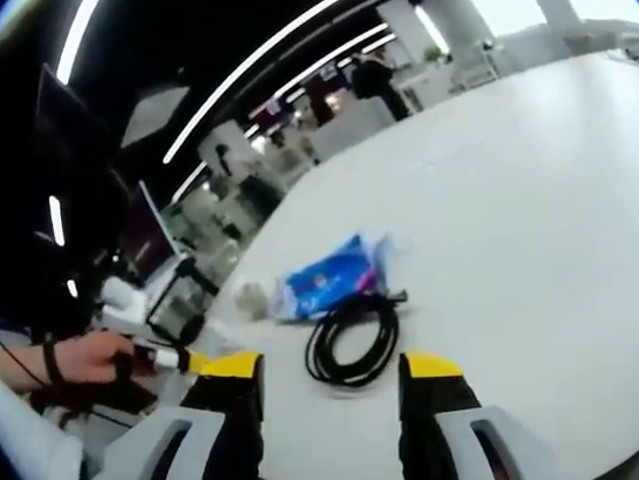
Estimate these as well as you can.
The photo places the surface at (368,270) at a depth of 31 cm.
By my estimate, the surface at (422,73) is 254 cm from the camera.
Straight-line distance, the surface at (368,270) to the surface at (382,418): 18 cm.
